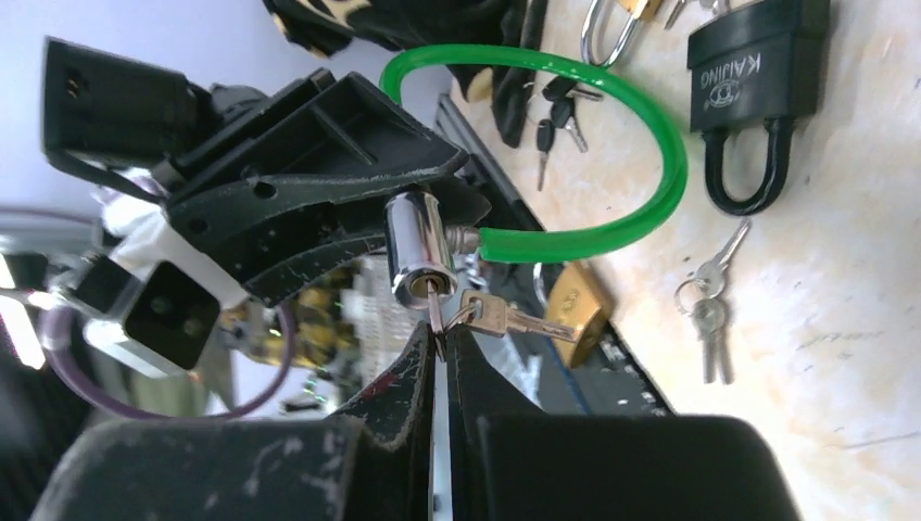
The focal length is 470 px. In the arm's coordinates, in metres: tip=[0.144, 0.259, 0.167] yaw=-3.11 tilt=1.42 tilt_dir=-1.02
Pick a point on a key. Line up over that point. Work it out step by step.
Key: pixel (496, 319)
Spot straight below the gripper: (803, 332)
Gap right in the image ≈ 0.007 m (measured in the arm's xy plane; from this camera angle, the point appears left of the landing spot)
Gap up in the image ≈ 0.003 m
Image right, in the arm's axes = (cos(yaw), sin(yaw)) = (cos(-3.11), sin(-3.11)) = (-1.000, -0.032)
Image up, in the arm's axes = (-sin(yaw), cos(yaw)) = (0.032, -1.000)
Move = gap right · image right + gap up · image up = 0.007 · (-1.000, -0.032) + 0.003 · (0.032, -1.000) = (-0.007, -0.003) m
Target = tip + move = (0.144, 0.259) + (-0.007, -0.003) = (0.137, 0.256) m
Length of the move = √((-0.007)² + (-0.003)²) = 0.008 m
Lined up already (within 0.02 m)? 0.008 < 0.02, so yes
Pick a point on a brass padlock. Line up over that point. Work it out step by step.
Brass padlock: pixel (580, 304)
Spot straight below the gripper: (803, 332)
Gap right in the image ≈ -0.146 m
Gap up in the image ≈ 0.023 m
Image right, in the arm's axes = (cos(yaw), sin(yaw)) = (cos(-3.11), sin(-3.11)) = (-1.000, -0.032)
Image up, in the arm's axes = (-sin(yaw), cos(yaw)) = (0.032, -1.000)
Move = gap right · image right + gap up · image up = -0.146 · (-1.000, -0.032) + 0.023 · (0.032, -1.000) = (0.147, -0.018) m
Target = tip + move = (0.144, 0.259) + (0.147, -0.018) = (0.291, 0.241) m
Length of the move = √(0.147² + (-0.018)²) = 0.148 m
Lined up already (within 0.02 m)? 0.148 ≥ 0.02, so no
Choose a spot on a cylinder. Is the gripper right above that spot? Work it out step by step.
Cylinder: pixel (420, 259)
Spot straight below the gripper: (803, 332)
Gap right in the image ≈ 0.004 m
Gap up in the image ≈ 0.021 m
Image right, in the arm's axes = (cos(yaw), sin(yaw)) = (cos(-3.11), sin(-3.11)) = (-1.000, -0.032)
Image up, in the arm's axes = (-sin(yaw), cos(yaw)) = (0.032, -1.000)
Move = gap right · image right + gap up · image up = 0.004 · (-1.000, -0.032) + 0.021 · (0.032, -1.000) = (-0.003, -0.021) m
Target = tip + move = (0.144, 0.259) + (-0.003, -0.021) = (0.141, 0.238) m
Length of the move = √((-0.003)² + (-0.021)²) = 0.021 m
Lined up (within 0.02 m)? 0.021 ≥ 0.02, so no
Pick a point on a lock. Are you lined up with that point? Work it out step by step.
Lock: pixel (756, 48)
Spot straight below the gripper: (803, 332)
Gap right in the image ≈ 0.017 m (measured in the arm's xy plane; from this camera angle, the point appears left of the landing spot)
Gap up in the image ≈ 0.115 m
Image right, in the arm's axes = (cos(yaw), sin(yaw)) = (cos(-3.11), sin(-3.11)) = (-1.000, -0.032)
Image up, in the arm's axes = (-sin(yaw), cos(yaw)) = (0.032, -1.000)
Move = gap right · image right + gap up · image up = 0.017 · (-1.000, -0.032) + 0.115 · (0.032, -1.000) = (-0.013, -0.116) m
Target = tip + move = (0.144, 0.259) + (-0.013, -0.116) = (0.131, 0.143) m
Length of the move = √((-0.013)² + (-0.116)²) = 0.117 m
Lined up (within 0.02 m)? 0.117 ≥ 0.02, so no
